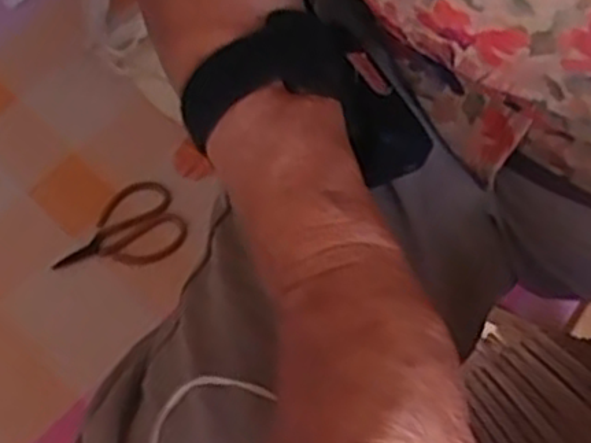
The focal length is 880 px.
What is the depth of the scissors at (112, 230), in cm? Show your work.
Opposite edges: (50, 268), (170, 205)
Real span across the line of sight ≈ 12.6 cm
Apparent span = √((170 - 50)² + (268 - 205)²) = 136 px
Distance = focal length × real span / apparent span = 880 × 12.6 / 136 = 81.5 cm
